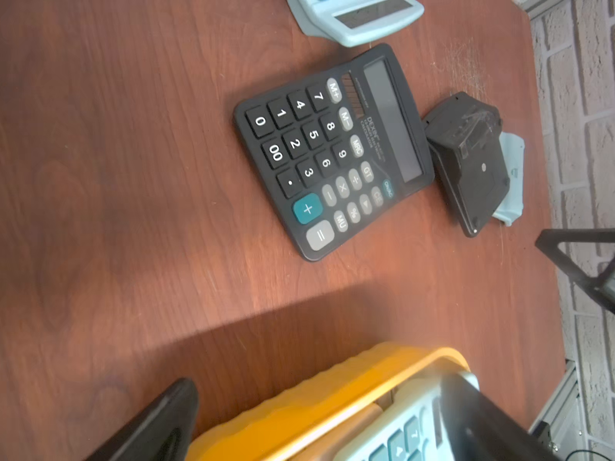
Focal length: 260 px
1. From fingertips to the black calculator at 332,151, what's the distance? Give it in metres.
Around 0.156 metres.
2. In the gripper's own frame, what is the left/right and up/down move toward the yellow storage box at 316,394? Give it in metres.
Left 0.003 metres, then down 0.075 metres.
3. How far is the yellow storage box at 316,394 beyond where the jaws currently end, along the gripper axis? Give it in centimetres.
Around 4.6 centimetres.
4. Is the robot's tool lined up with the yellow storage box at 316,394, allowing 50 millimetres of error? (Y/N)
N.
